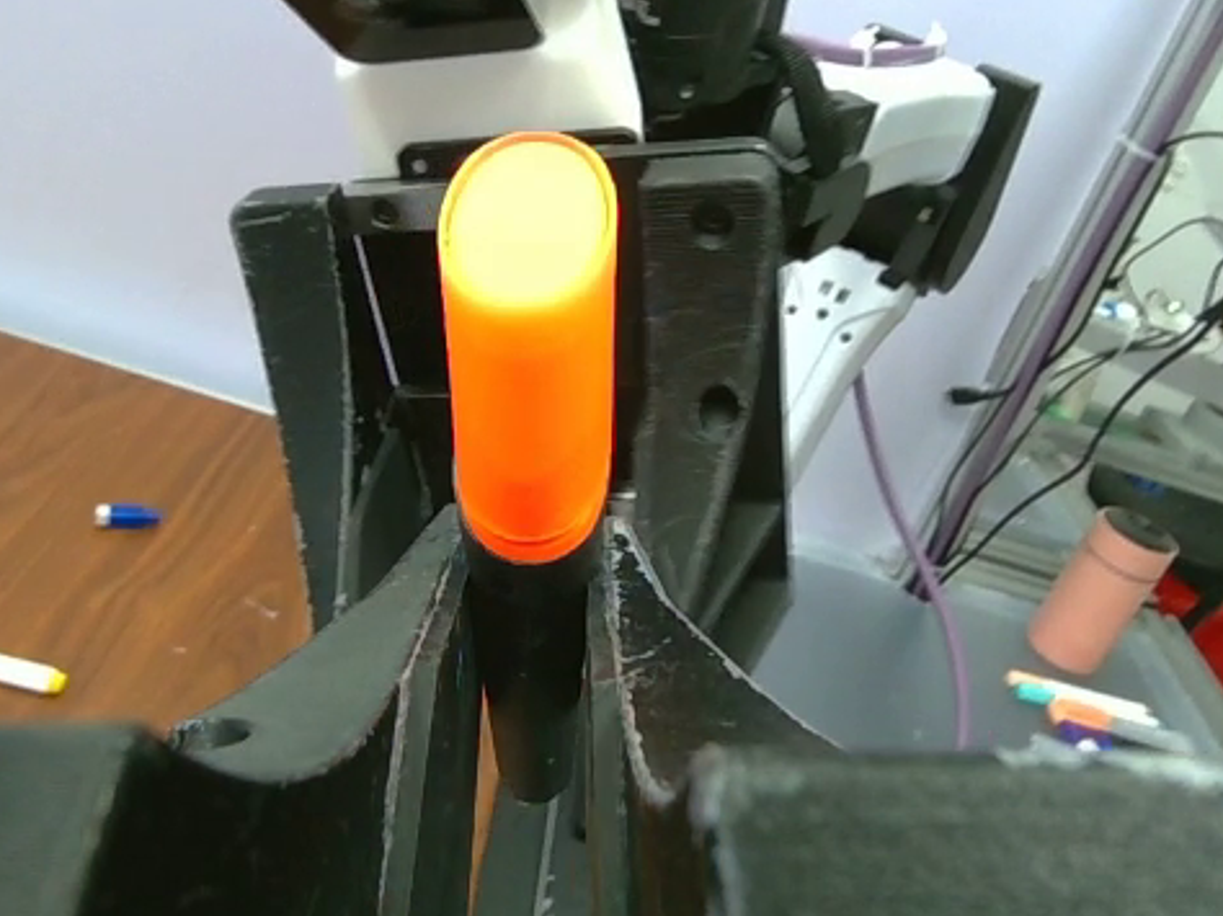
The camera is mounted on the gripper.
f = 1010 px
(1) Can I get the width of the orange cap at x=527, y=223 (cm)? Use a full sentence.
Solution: A grasp on the orange cap at x=527, y=223 requires a jaw opening of about 1.5 cm.
